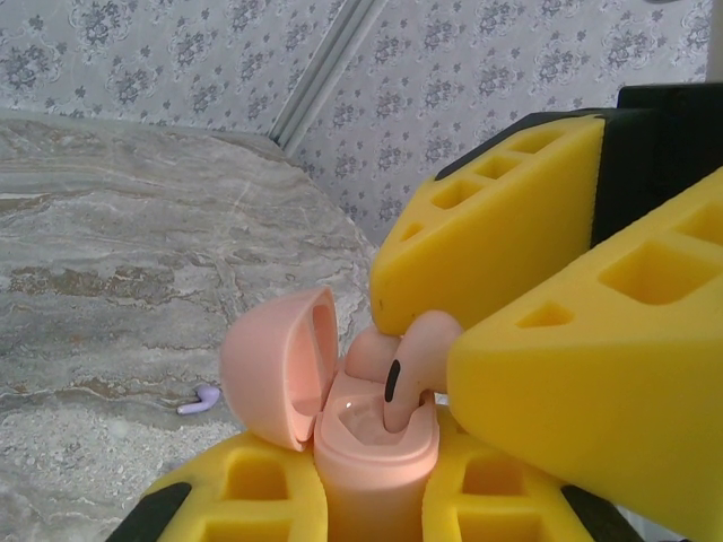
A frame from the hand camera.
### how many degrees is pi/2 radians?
90 degrees

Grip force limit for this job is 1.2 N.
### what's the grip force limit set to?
1.2 N

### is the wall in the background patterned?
Yes, it has a floral pattern

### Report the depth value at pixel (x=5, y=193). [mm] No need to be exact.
356 millimeters

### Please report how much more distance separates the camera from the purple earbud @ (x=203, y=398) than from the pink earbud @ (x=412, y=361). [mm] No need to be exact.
248 millimeters

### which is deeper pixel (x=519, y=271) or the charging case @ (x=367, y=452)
pixel (x=519, y=271)

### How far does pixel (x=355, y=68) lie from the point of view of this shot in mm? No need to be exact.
756 millimeters

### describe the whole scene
Yellow fingers with hollow cutouts surround an open pink earbud case holding pink earbuds. A purple earbud lies off to the left on a grey-brown marbled surface. Behind it is floral wallpaper with a pale trim strip running through it.

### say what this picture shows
Yellow gripper fingers around an open pink earbud case, with a pink earbud at the case opening.

